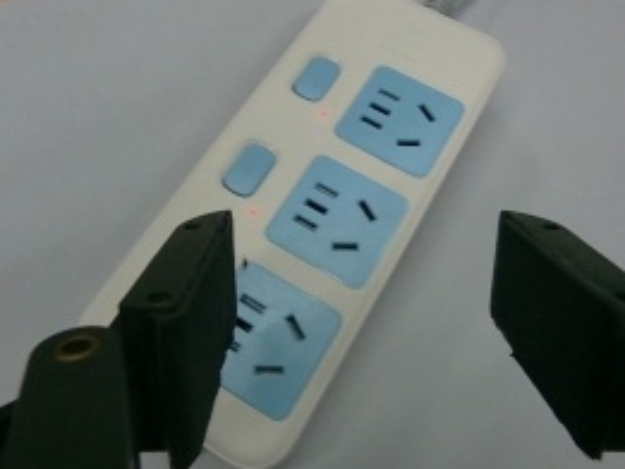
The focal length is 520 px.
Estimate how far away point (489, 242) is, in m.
0.190
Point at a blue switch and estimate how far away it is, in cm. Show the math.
Pixel: (250, 168)
Opposite edges: (234, 192), (264, 147)
Apparent size = √((264 − 234)² + (192 − 147)²) = 54 px
Actual size ≈ 1.8 cm
Depth = focal length × actual size / apparent size = 520 × 1.8 / 54 = 17.3 cm
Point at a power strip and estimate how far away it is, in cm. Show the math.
Pixel: (324, 166)
Opposite edges: (215, 142), (390, 273)
Apparent size = √((390 − 215)² + (273 − 142)²) = 219 px
Actual size ≈ 7.0 cm
Depth = focal length × actual size / apparent size = 520 × 7.0 / 219 = 16.6 cm
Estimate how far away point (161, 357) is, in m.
0.069
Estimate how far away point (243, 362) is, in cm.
14.3
